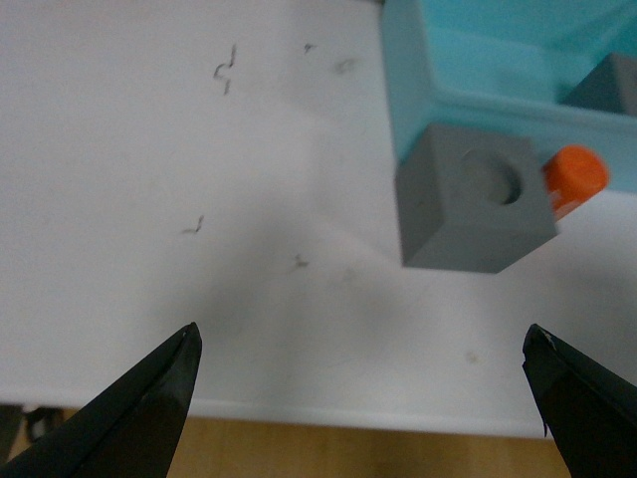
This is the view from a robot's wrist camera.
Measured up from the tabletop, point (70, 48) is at 0 centimeters.
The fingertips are 20 centimeters off the tabletop.
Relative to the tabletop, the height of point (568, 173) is 8 centimeters.
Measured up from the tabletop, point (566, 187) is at 8 centimeters.
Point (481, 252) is 5 centimeters above the tabletop.
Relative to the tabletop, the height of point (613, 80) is 8 centimeters.
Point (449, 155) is 8 centimeters above the tabletop.
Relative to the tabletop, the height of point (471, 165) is 8 centimeters.
